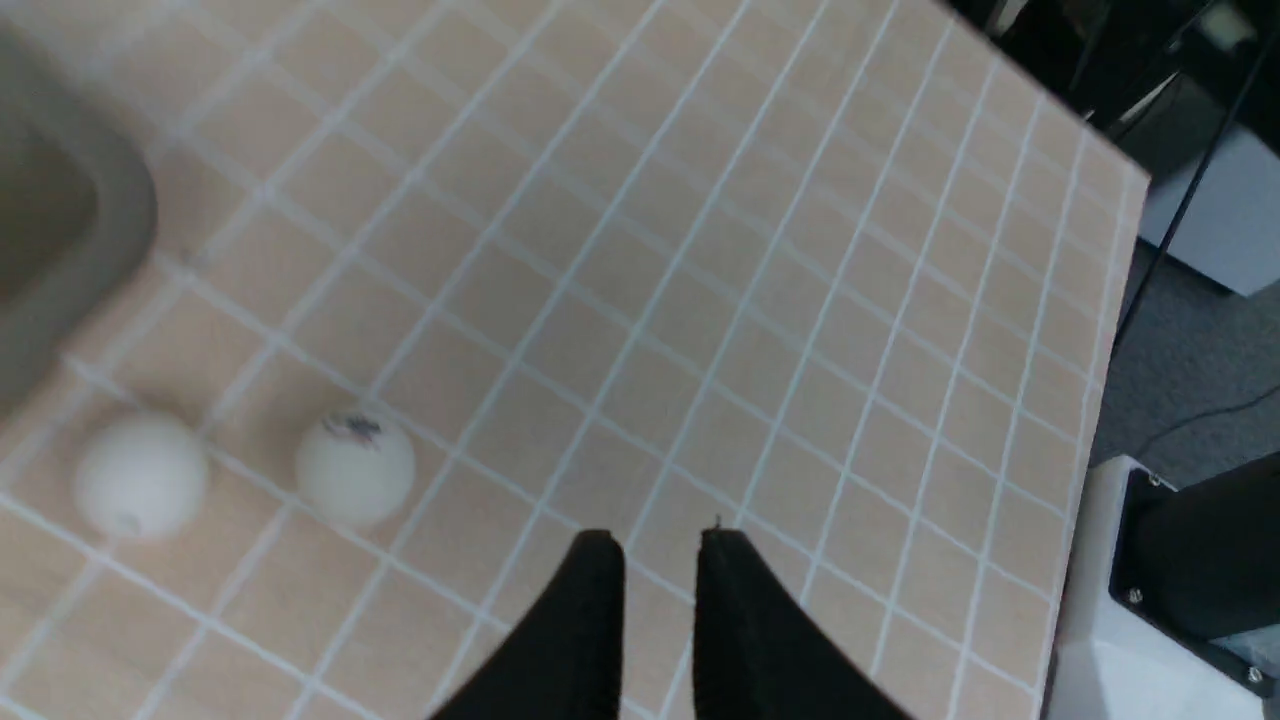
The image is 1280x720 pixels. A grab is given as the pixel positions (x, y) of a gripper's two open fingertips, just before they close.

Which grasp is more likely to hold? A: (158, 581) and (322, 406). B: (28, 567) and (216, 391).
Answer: B

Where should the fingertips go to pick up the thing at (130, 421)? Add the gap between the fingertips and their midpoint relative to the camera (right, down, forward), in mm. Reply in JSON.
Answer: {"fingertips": [[41, 509], [241, 458]], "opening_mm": 61, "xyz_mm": [-170, 38, 309]}

